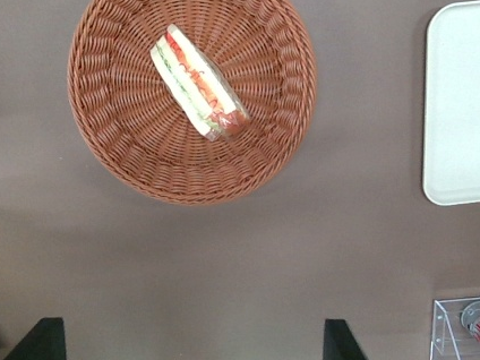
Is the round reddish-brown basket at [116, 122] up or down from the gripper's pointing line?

up

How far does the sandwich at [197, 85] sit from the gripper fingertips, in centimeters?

34.7 cm

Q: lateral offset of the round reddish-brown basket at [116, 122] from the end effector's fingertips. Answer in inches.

5.2 in to the left

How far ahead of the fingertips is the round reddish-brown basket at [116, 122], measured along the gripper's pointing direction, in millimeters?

420 mm

